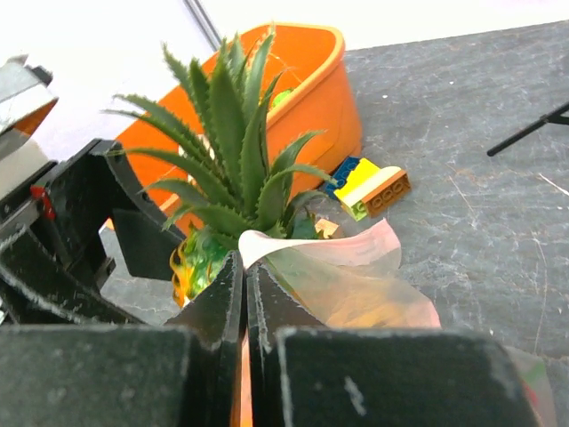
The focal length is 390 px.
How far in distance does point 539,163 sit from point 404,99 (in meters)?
0.229

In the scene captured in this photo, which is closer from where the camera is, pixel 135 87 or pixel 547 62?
pixel 547 62

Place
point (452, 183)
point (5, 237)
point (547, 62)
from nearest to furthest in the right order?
point (5, 237) → point (452, 183) → point (547, 62)

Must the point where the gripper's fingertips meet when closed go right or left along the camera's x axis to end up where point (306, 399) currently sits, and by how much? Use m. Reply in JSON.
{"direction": "right", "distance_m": 0.017}

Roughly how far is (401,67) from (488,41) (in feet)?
0.421

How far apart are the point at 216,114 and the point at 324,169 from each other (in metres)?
0.387

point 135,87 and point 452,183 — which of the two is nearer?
point 452,183

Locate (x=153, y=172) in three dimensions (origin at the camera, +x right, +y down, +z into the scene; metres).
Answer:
(-0.229, -0.072, 0.650)

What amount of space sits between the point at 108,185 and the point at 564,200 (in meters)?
0.429

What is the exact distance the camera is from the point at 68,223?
0.203 m

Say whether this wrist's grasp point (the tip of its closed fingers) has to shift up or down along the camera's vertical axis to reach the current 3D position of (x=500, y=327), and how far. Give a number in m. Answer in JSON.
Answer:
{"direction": "down", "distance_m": 0.085}

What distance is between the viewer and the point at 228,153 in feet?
0.540

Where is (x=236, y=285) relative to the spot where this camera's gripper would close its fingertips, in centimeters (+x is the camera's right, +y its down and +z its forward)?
(0.2, 0.3, -4.2)

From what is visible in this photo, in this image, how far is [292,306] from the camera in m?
0.091

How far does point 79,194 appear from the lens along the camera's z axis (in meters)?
0.211

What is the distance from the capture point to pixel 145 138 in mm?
621

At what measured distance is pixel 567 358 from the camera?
32.8 centimetres

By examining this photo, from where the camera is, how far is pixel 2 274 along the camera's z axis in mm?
148

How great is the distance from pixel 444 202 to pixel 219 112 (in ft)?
1.240

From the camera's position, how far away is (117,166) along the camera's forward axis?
0.743ft

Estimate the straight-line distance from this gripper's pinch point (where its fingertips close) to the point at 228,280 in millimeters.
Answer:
40

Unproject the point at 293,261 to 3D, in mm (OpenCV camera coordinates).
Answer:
(3, 17, 140)

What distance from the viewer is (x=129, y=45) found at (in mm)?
832

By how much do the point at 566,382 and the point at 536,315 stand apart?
0.056 metres

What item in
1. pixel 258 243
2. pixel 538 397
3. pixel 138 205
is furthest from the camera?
pixel 538 397

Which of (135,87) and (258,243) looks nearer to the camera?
(258,243)

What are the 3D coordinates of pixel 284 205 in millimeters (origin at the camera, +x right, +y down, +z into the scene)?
(0, -4, 180)
